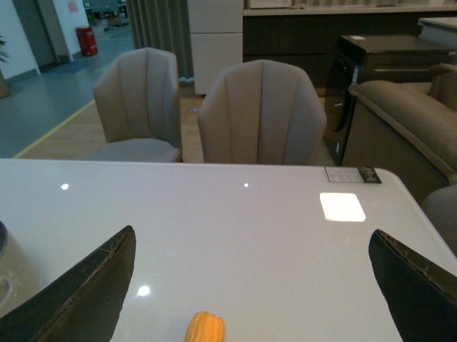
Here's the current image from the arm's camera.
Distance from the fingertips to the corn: 318 millimeters.
